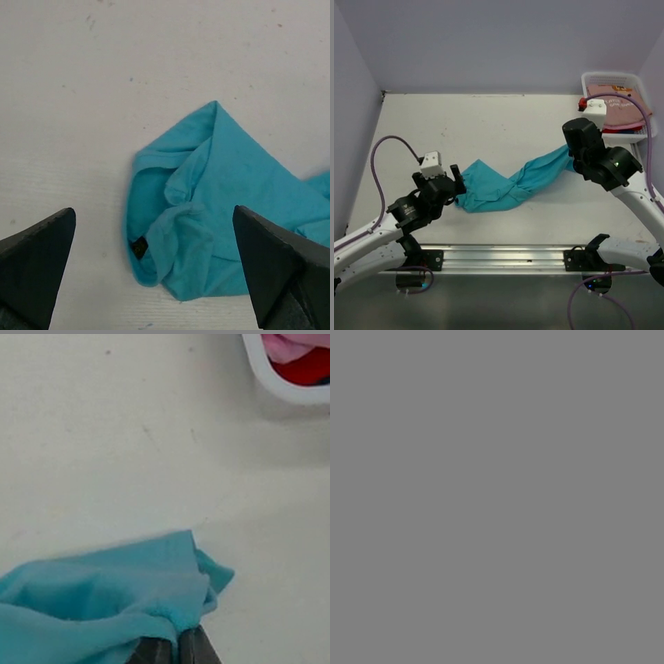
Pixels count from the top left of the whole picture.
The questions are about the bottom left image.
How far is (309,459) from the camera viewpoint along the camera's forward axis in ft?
1.630

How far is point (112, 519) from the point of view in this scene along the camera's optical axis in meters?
0.461

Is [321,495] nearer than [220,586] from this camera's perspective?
No

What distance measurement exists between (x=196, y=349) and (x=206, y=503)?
5.83 inches

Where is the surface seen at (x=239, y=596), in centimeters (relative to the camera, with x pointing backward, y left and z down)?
(-44.8, -6.2, 8.1)

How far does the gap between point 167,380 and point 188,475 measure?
0.302 feet

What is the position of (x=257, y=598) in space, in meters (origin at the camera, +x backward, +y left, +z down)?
(-0.449, -0.077, 0.083)

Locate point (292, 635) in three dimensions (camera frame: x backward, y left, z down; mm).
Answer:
(-441, -105, 112)

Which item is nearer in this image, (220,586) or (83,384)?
(220,586)

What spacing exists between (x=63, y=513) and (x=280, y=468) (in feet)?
0.630

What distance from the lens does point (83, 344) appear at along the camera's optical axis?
514 millimetres

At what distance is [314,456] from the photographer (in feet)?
1.633

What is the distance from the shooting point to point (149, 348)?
1.703 ft

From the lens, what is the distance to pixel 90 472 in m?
0.473

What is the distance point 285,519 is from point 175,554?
10.5 cm

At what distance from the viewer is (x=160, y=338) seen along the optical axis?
1.717 ft

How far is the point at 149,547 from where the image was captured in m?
0.451

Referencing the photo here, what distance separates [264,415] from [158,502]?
12.8 centimetres

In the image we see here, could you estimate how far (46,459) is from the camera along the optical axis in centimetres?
47.4

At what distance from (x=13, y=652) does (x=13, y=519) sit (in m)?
0.140

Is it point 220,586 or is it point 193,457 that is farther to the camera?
point 193,457
